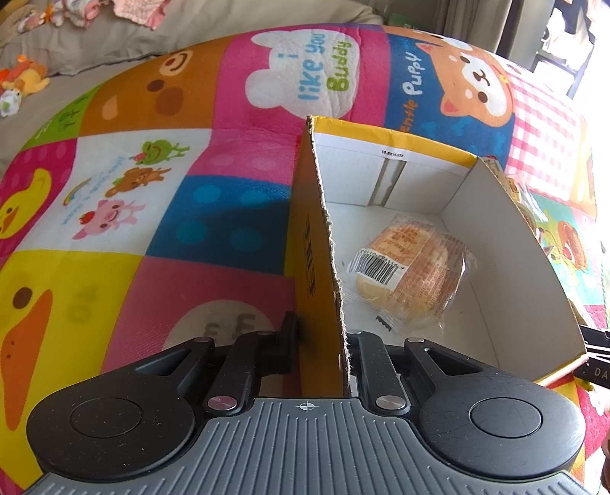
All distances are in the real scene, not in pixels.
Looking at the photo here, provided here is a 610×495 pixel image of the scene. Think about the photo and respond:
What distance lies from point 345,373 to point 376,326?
92 millimetres

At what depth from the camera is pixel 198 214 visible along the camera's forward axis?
0.210 metres

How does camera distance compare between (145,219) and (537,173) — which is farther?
(537,173)

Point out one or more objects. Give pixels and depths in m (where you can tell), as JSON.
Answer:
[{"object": "wrapped bread bun", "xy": [414, 272], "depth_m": 0.164}, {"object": "yellow cardboard box", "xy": [311, 244]}]

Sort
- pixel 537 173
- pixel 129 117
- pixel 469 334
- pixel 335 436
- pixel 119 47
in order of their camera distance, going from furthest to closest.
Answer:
pixel 119 47 > pixel 537 173 > pixel 129 117 > pixel 469 334 > pixel 335 436

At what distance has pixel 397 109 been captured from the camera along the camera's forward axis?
0.298m

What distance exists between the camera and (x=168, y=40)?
0.679 m

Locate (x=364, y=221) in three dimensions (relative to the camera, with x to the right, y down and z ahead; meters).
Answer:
(0.046, -0.025, 0.228)

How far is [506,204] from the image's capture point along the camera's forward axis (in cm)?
17.0

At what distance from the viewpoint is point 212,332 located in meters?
0.154

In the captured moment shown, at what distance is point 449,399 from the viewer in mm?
58

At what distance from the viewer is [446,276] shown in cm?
16.6

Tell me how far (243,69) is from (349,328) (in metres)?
0.297

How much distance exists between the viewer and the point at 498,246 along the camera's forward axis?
177mm

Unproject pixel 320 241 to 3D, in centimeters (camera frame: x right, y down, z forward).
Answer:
(0.5, -0.4, 11.5)

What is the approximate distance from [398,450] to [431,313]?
124mm

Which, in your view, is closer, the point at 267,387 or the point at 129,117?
the point at 267,387

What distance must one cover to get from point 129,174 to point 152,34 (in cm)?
84.5
